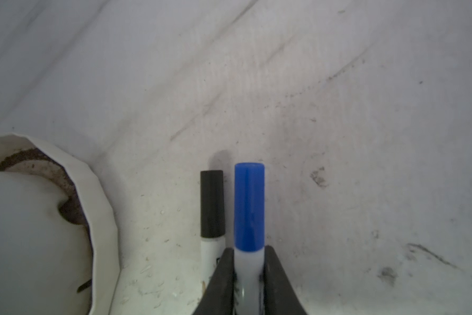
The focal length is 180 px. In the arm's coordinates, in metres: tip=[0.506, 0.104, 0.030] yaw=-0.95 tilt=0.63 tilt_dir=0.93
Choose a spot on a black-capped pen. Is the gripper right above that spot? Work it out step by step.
Black-capped pen: pixel (212, 204)
Going straight down, the gripper lands at: (244, 256)
Error right in the image ≈ -0.017 m
Error up in the image ≈ 0.026 m
Image right, in the arm's axes = (cos(yaw), sin(yaw)) = (cos(-0.95), sin(-0.95)) = (0.582, -0.813)
Image up, in the arm's axes = (-sin(yaw), cos(yaw)) = (0.813, 0.582)
Move = error right × image right + error up × image up = -0.017 × (0.582, -0.813) + 0.026 × (0.813, 0.582) = (0.011, 0.029) m
Target = tip + move = (0.506, 0.104) + (0.011, 0.029) = (0.517, 0.133) m
Distance to move = √(0.011² + 0.029²) = 0.031 m
Lined up (within 0.02 m)? 0.031 ≥ 0.02, so no
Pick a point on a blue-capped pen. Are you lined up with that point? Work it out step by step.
Blue-capped pen: pixel (248, 206)
Going straight down, the gripper lands at: (244, 256)
Error right in the image ≈ 0.006 m
Error up in the image ≈ 0.028 m
Image right, in the arm's axes = (cos(yaw), sin(yaw)) = (cos(-0.95), sin(-0.95)) = (0.582, -0.813)
Image up, in the arm's axes = (-sin(yaw), cos(yaw)) = (0.813, 0.582)
Move = error right × image right + error up × image up = 0.006 × (0.582, -0.813) + 0.028 × (0.813, 0.582) = (0.026, 0.011) m
Target = tip + move = (0.506, 0.104) + (0.026, 0.011) = (0.532, 0.115) m
Distance to move = √(0.026² + 0.011²) = 0.028 m
Lined up (within 0.02 m)? 0.028 ≥ 0.02, so no
